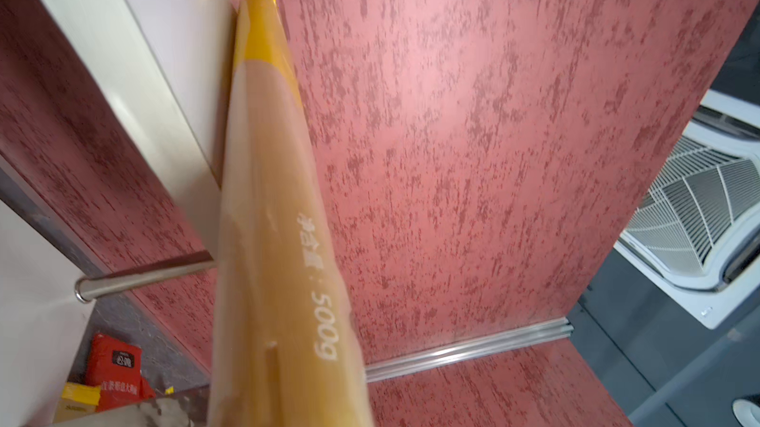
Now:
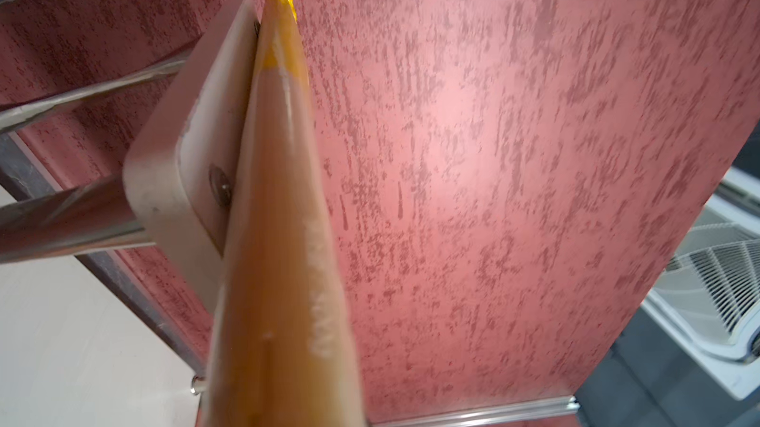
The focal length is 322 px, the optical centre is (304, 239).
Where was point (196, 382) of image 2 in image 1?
[82, 286]
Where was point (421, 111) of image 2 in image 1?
out of view
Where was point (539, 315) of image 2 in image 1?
[540, 197]
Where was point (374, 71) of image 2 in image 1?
out of view
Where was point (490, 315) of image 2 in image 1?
[482, 199]
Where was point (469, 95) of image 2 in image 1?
out of view
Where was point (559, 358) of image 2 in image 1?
[557, 263]
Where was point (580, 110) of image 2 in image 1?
out of view
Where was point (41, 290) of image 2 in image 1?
out of view
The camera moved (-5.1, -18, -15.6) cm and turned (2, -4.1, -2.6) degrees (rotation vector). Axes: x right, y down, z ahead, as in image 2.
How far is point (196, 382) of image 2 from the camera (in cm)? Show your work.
Same point in image 1: (82, 286)
Lens distortion: small, but non-square pixels can throw off triangulation
Estimated depth ≈ 56.0 cm
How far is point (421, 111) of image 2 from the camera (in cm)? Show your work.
Same point in image 1: out of view, so can't triangulate
Estimated depth ≈ 41.1 cm
